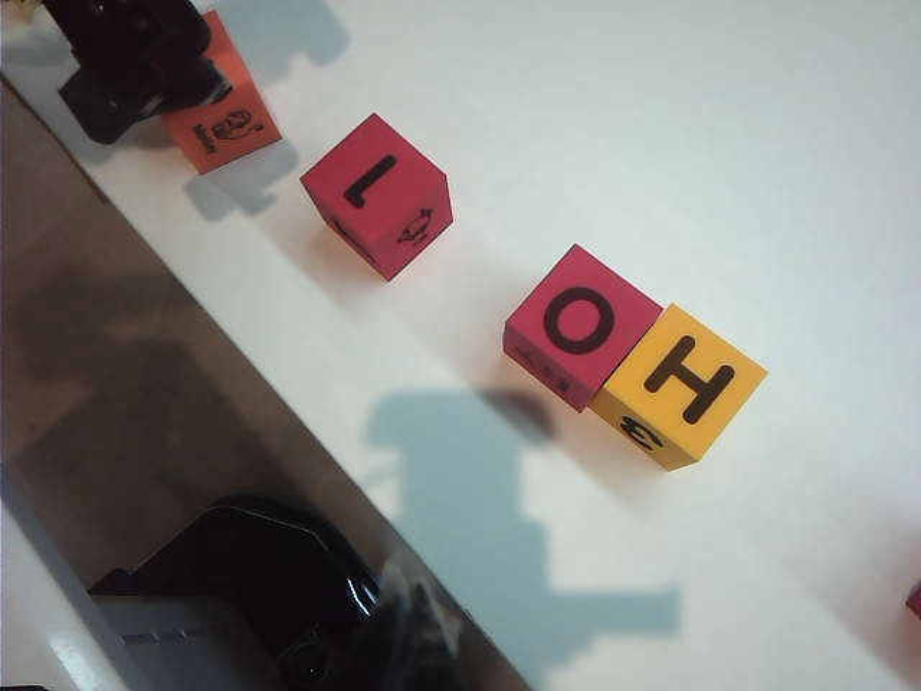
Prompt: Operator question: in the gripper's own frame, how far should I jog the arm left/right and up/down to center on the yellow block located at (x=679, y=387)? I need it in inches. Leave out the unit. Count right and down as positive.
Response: [3.7, 3.1]

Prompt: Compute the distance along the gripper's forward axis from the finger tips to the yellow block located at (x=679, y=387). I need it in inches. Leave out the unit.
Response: 6.6

